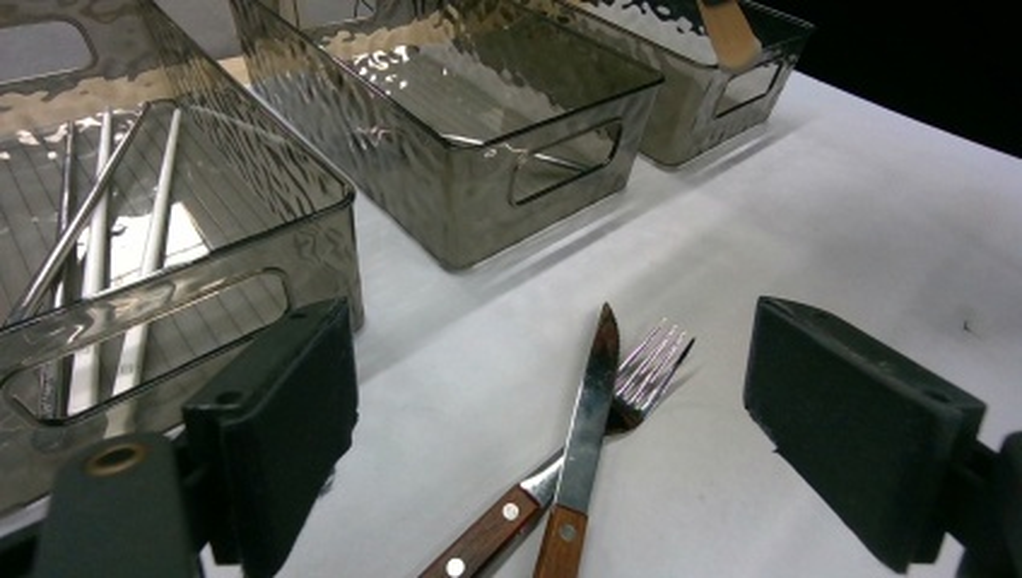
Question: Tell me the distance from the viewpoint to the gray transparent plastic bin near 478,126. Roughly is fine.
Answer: around 38 cm

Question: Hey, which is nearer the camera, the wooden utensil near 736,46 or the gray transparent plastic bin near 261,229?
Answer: the wooden utensil

